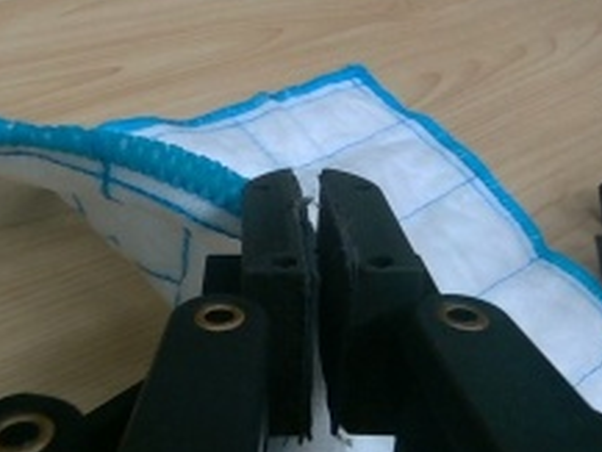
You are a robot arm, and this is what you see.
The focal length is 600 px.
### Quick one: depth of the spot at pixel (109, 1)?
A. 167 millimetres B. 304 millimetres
B. 304 millimetres

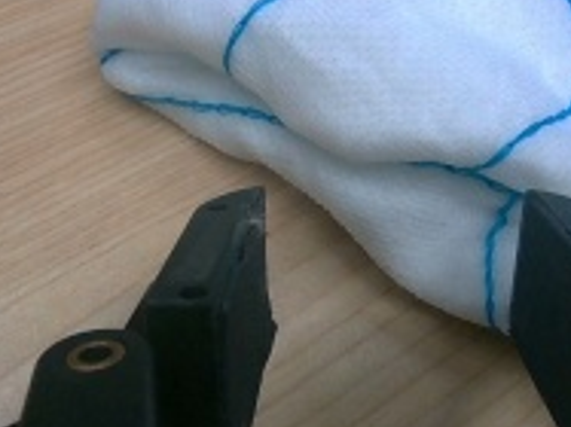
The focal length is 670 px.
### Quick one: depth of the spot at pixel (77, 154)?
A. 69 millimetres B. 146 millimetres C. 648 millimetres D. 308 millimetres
B. 146 millimetres

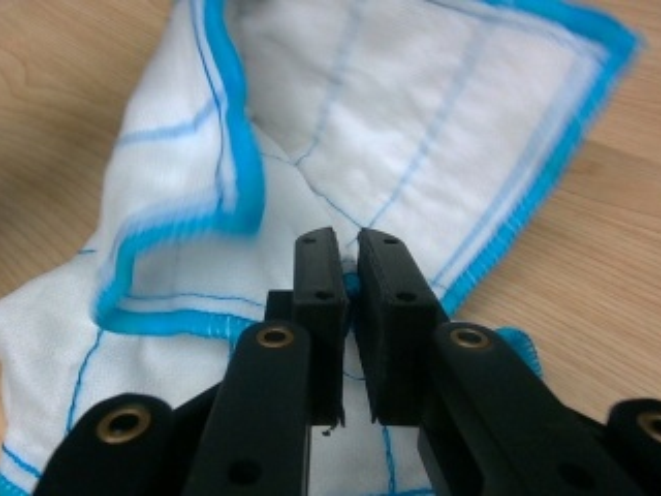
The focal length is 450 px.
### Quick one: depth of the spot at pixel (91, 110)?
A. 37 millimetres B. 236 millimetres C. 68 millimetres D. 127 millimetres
B. 236 millimetres

